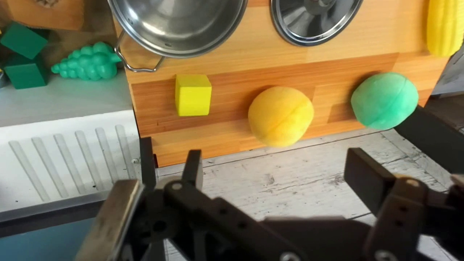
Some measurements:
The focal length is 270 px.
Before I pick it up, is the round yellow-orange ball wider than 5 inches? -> no
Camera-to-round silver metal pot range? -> 8.6 inches
